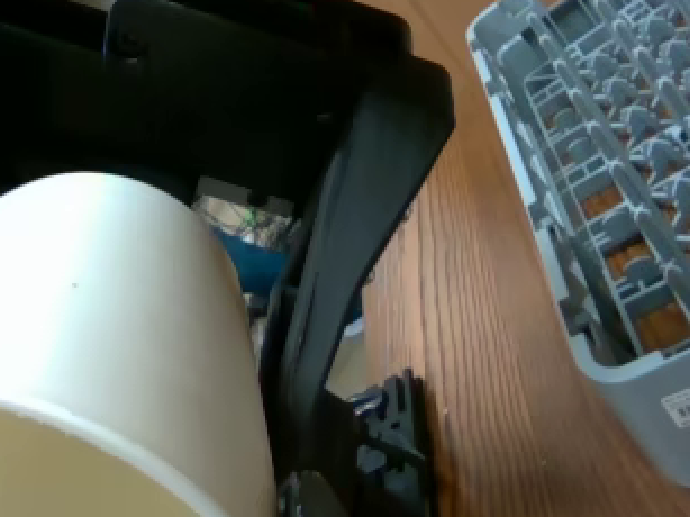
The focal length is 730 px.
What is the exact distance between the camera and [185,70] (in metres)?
0.143

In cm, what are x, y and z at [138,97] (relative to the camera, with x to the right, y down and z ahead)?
(-4.3, -3.3, 14.7)

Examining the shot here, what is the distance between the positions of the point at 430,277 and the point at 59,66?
1.915ft

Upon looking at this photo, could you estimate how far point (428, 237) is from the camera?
2.464 ft

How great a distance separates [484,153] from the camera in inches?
30.69

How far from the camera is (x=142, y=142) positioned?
0.506 feet

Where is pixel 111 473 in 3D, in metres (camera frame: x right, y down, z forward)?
(-0.040, 0.037, 0.121)

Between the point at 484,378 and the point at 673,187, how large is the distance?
194mm

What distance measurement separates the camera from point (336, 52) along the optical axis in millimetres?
140

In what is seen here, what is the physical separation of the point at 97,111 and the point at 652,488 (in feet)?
1.327

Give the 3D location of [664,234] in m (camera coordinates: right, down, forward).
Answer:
(0.206, -0.016, 0.495)

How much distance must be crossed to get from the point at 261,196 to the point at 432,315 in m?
0.515

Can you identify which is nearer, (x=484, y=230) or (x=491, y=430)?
(x=491, y=430)

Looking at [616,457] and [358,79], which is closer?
[358,79]

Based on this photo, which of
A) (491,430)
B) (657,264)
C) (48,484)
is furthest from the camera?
(491,430)

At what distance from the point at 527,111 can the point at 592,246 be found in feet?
0.676

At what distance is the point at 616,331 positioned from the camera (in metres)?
0.479

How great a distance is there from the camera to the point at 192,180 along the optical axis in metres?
0.162

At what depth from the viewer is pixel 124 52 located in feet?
0.462

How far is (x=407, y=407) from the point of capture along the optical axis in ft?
1.894

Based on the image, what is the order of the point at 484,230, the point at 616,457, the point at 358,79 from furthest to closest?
the point at 484,230, the point at 616,457, the point at 358,79

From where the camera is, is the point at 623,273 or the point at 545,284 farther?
the point at 545,284

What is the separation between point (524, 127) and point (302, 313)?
52.8cm
